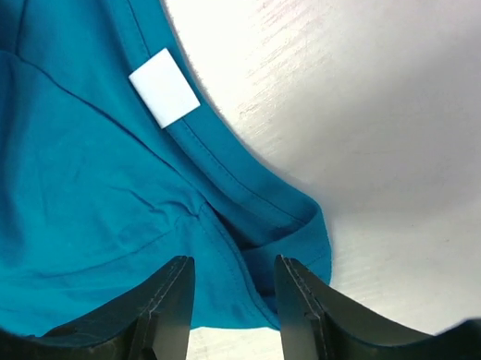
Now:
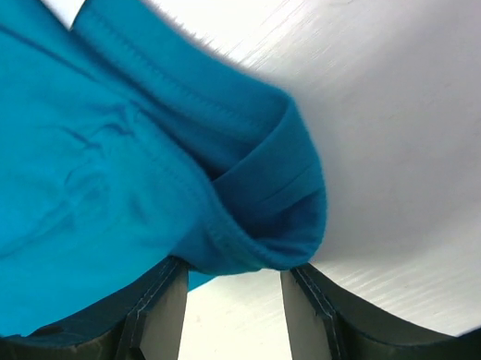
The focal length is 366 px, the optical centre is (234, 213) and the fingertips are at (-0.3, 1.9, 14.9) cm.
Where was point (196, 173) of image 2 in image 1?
[234, 250]
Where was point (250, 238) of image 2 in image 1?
[262, 300]
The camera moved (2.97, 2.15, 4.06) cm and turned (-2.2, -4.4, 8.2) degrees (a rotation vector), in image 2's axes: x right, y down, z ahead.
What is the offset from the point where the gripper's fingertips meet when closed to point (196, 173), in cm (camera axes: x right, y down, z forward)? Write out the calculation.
In image 1: (234, 250)
Lens distortion: small
Without the rotation = (234, 250) rotated by (2.2, 4.4, -8.2) degrees = (266, 234)
Parallax in x = 266 - 196 = 70 px
Pixels from centre = 266 - 234 = 32 px
Depth = (focal length * move right - pixels from centre * move ahead) / parallax = (366 * 2.97 - 32 * 4.06) / 70 = (1087.02 - 129.92) / 70 = 957.1 / 70 = 13.7 cm
Right of the camera = (x - centre x) * depth / focal length = (196 - 234) * 13.7 / 366 = -1.4 cm
Down from the camera = (y - centre y) * depth / focal length = (173 - 213) * 13.7 / 366 = -1.5 cm
From the fingertips = (right, down, depth) - fingertips = (-1.4, -1.5, 13.7) - (-0.3, 1.9, 14.9) = (-1.1, -3.4, -1.2) cm
Is that point where the fingertips would close? no
